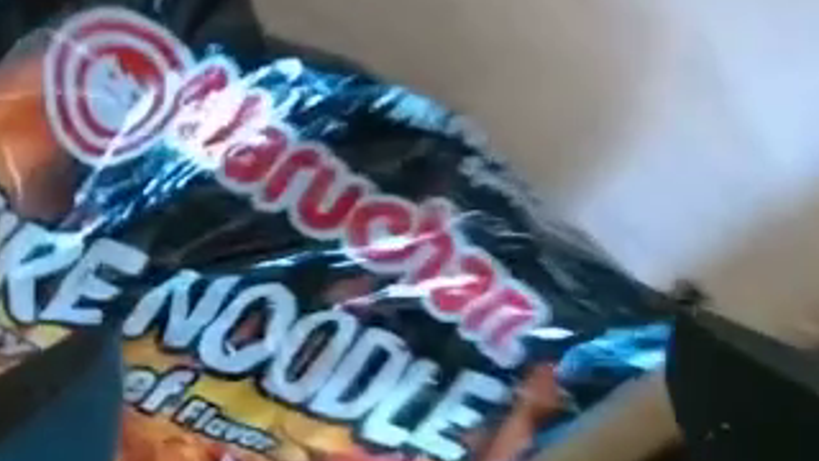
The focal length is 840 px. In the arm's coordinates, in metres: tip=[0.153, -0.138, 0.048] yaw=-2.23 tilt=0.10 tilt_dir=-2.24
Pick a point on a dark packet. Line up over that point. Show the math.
Dark packet: pixel (182, 308)
Spot straight below the gripper: (355, 294)
Offset right in the image ≈ -0.028 m
Offset up in the image ≈ -0.005 m
Image right, in the arm's axes = (cos(yaw), sin(yaw)) = (cos(-2.23), sin(-2.23)) = (-0.612, -0.790)
Image up, in the arm's axes = (-sin(yaw), cos(yaw)) = (0.790, -0.612)
Move = offset right × image right + offset up × image up = -0.028 × (-0.612, -0.790) + (-0.005) × (0.790, -0.612) = (0.013, 0.025) m
Goal = tip + move = (0.153, -0.138) + (0.013, 0.025) = (0.166, -0.113) m
Length of the move = √(0.013² + 0.025²) = 0.028 m
Lined up before the move (within 0.02 m)? 0.028 ≥ 0.02, so no
